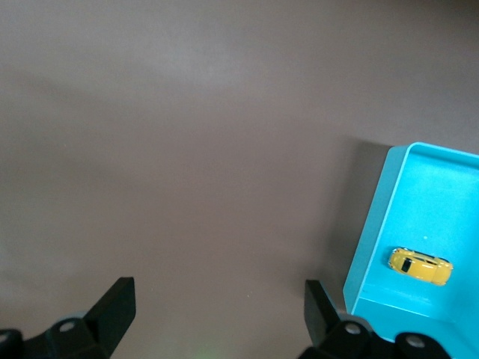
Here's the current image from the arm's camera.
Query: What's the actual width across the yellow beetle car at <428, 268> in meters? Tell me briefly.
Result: 0.048 m wide.
